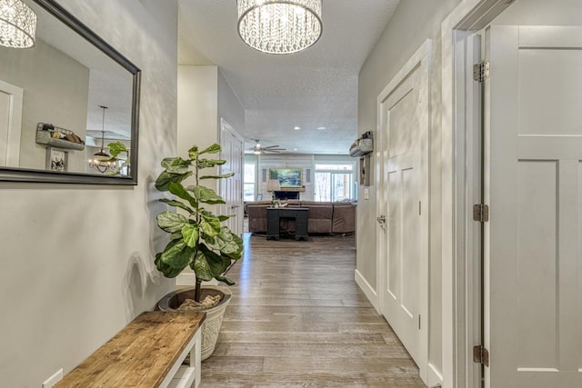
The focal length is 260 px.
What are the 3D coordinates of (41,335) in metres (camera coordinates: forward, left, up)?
(0.96, 0.92, -0.52)

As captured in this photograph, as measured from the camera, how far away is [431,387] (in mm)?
1493

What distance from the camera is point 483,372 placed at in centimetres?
132

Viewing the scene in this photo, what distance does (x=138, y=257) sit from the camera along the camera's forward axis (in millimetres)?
1594

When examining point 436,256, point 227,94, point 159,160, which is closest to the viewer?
point 436,256

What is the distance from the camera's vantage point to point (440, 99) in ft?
4.74

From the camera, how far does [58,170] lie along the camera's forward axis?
3.32 ft

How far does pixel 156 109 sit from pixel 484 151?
197 cm

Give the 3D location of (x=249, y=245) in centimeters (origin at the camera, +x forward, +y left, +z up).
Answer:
(532, 85, -106)

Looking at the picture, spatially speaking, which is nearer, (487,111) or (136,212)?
(487,111)

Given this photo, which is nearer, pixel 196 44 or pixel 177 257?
pixel 177 257

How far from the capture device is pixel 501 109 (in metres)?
1.25

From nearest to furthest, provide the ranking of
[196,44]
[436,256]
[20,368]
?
[20,368] < [436,256] < [196,44]

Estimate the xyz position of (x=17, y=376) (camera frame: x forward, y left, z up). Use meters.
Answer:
(0.88, 0.92, -0.62)

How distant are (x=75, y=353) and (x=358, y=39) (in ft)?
10.0

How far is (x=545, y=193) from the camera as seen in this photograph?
127 centimetres

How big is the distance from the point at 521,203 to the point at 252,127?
5742 mm

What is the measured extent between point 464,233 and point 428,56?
104cm

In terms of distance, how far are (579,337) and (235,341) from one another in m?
2.02

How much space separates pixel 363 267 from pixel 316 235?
3.61m

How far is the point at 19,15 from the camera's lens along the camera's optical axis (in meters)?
0.88

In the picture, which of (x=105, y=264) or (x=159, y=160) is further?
(x=159, y=160)

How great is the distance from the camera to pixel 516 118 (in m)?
1.26
